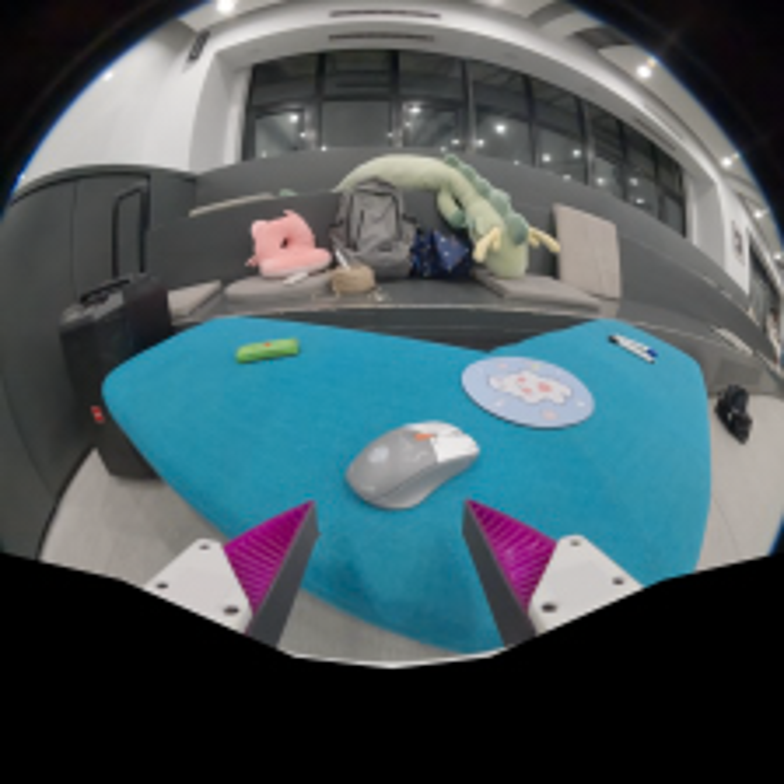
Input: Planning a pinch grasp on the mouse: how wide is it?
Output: 60 mm
